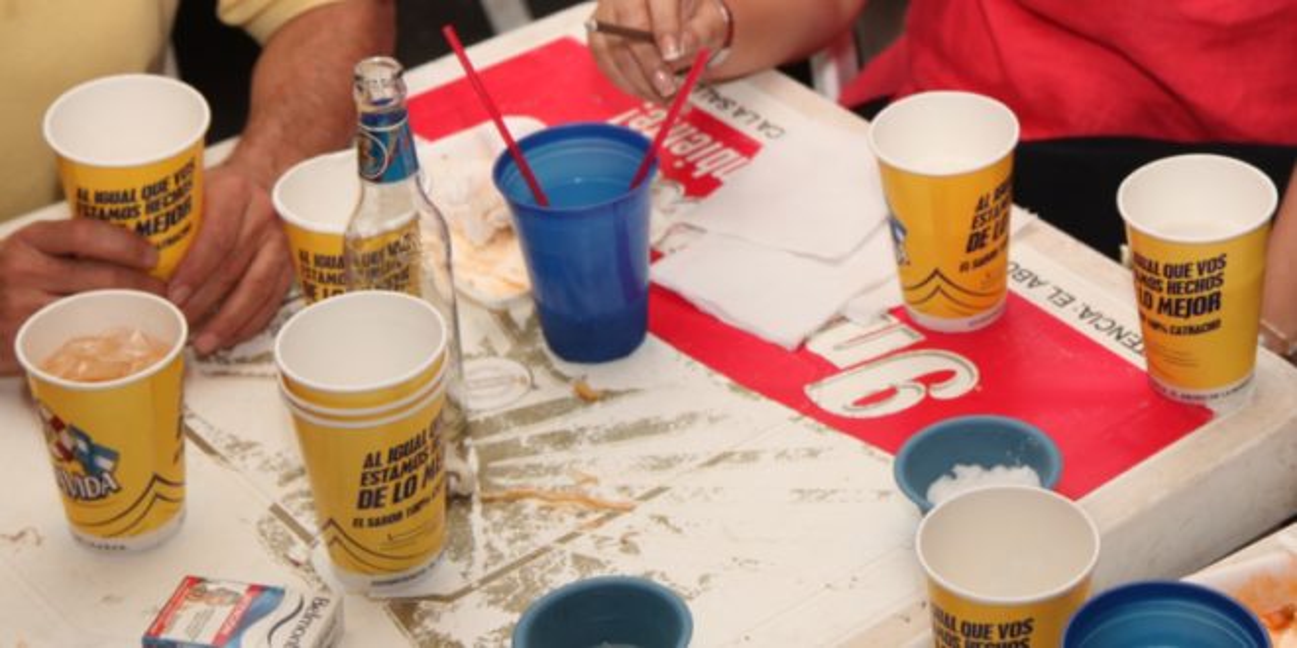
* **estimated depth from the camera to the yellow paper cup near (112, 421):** 1.4 meters
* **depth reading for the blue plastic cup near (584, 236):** 1.5 meters
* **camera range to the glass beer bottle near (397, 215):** 1.5 meters
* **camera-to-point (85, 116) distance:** 1.6 meters
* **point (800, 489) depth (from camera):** 1.5 meters
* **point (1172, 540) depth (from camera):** 1.5 meters
